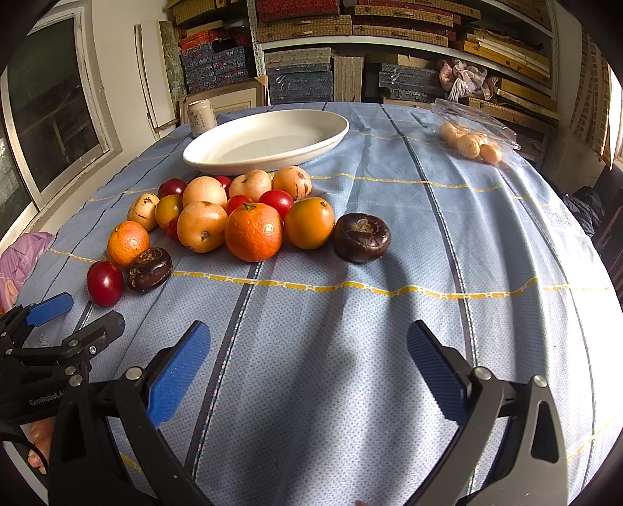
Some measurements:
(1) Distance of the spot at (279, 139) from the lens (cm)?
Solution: 37.1cm
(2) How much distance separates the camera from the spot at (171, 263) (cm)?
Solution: 18.0cm
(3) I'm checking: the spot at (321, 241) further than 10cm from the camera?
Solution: yes
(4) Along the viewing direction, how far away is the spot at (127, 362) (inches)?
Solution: 4.9in
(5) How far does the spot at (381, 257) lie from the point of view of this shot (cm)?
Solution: 17.5cm
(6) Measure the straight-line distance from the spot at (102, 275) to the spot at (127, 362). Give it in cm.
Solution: 7.7cm
